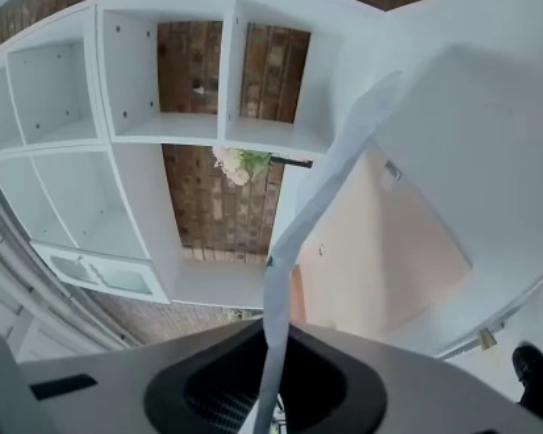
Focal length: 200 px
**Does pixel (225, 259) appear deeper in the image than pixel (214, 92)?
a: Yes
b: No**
a

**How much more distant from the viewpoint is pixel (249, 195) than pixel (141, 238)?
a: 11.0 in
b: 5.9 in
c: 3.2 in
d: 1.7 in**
a

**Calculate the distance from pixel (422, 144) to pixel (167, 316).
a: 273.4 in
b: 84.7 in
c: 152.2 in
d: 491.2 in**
b

